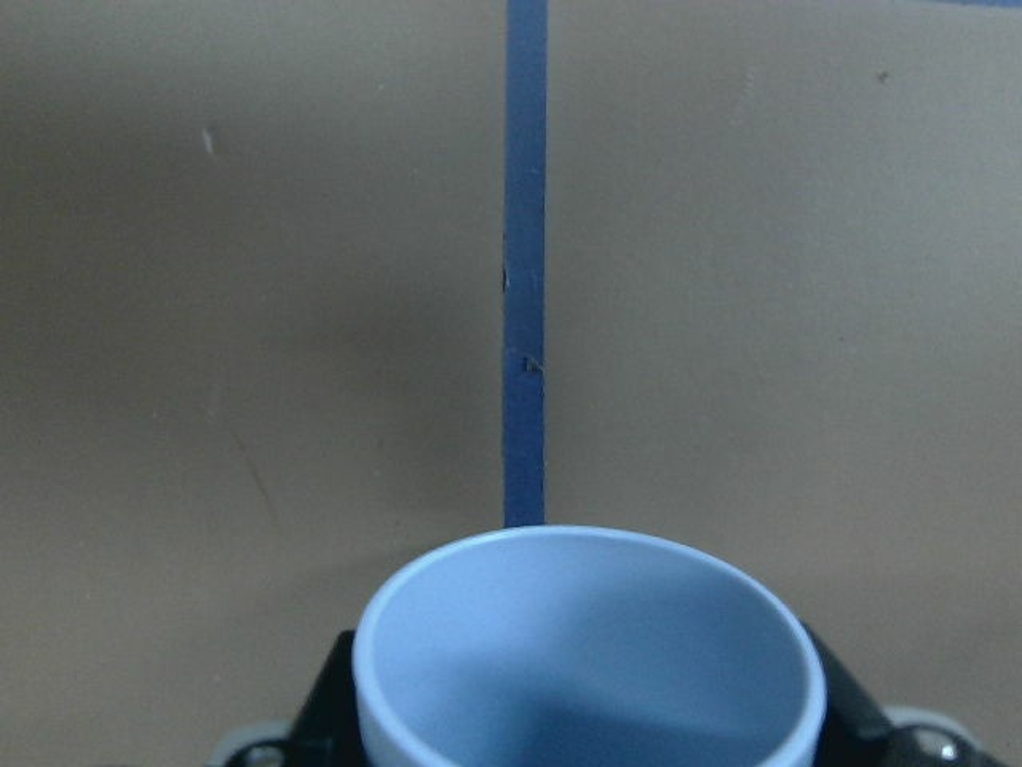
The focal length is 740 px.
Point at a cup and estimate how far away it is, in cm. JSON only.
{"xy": [551, 646], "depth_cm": 15.4}
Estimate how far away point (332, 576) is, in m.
0.178
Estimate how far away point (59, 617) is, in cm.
17.1
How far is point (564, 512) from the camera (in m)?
0.184
